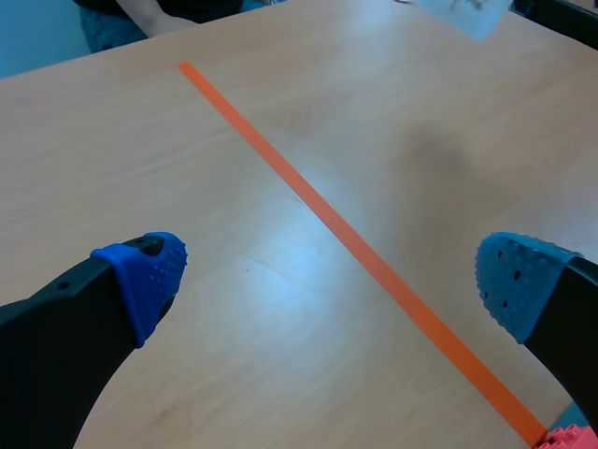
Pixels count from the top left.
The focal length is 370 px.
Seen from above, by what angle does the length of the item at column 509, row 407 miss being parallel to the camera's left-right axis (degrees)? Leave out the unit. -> 54
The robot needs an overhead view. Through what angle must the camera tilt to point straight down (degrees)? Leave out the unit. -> 37
